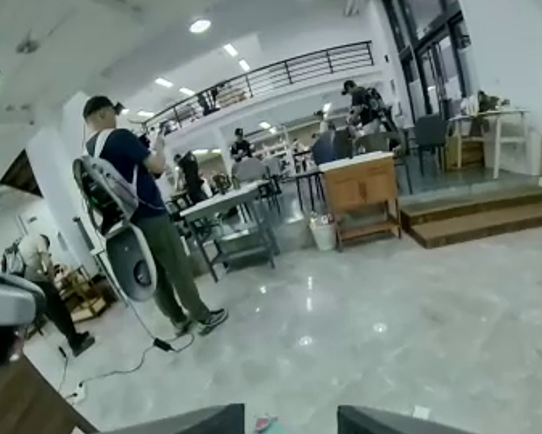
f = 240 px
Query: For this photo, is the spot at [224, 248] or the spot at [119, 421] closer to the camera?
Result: spot at [119, 421]
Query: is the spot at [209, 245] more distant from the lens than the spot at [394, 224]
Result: yes
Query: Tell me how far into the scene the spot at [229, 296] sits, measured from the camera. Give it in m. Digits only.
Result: 2.00
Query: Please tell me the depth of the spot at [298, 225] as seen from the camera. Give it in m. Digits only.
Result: 2.54
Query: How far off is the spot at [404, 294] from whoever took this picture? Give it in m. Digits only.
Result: 1.27
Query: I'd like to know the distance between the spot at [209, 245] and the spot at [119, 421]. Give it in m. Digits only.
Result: 2.03
